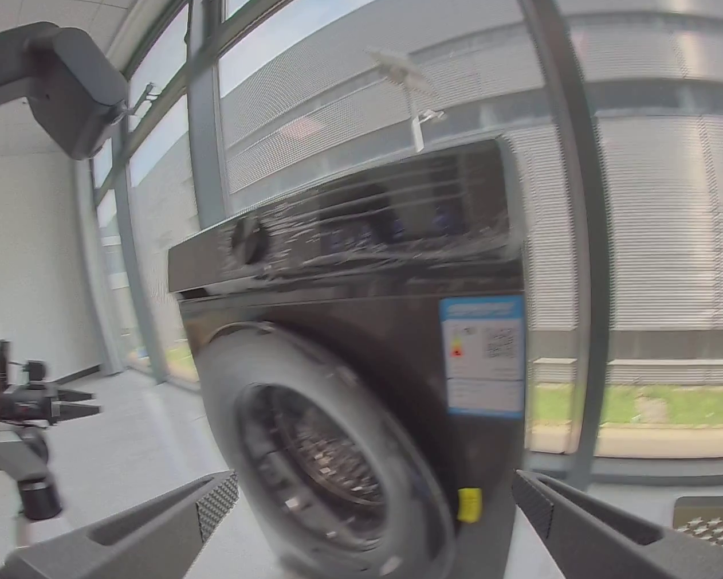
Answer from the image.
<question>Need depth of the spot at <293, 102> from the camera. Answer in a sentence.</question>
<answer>In camera coordinates, the spot at <293, 102> has a depth of 111.2 cm.</answer>
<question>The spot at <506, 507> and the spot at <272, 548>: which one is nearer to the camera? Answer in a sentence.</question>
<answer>Between the spot at <506, 507> and the spot at <272, 548>, the lens is nearest to the spot at <506, 507>.</answer>
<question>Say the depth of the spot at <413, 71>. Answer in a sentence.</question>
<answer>Relative to the camera, the spot at <413, 71> sits at a depth of 84.4 cm.</answer>
